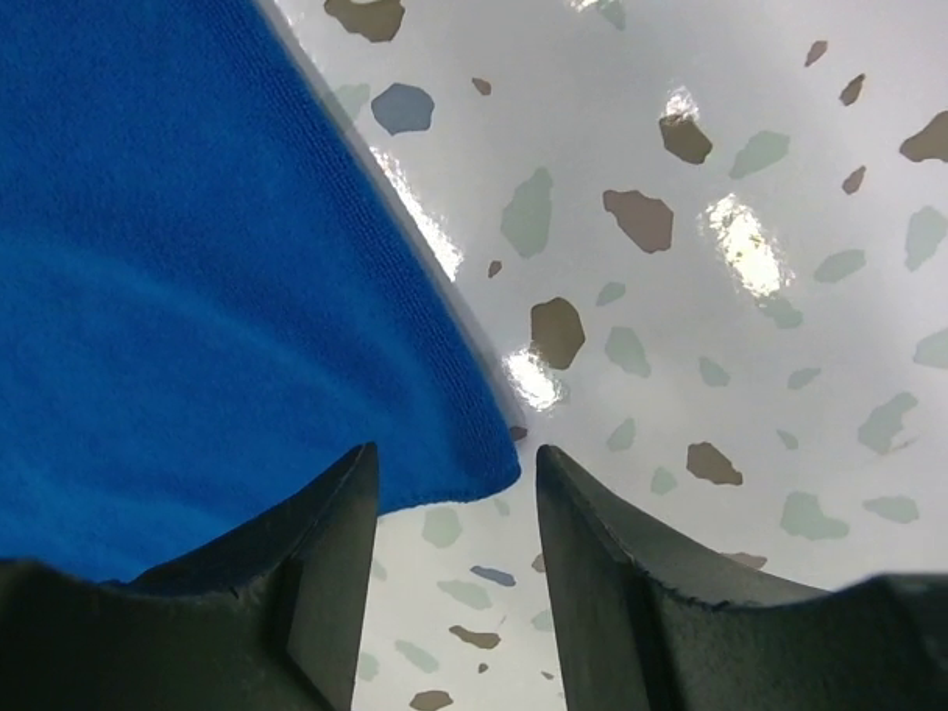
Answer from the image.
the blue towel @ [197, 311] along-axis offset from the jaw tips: 5.3 centimetres
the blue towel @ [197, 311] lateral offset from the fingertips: left: 7.8 centimetres
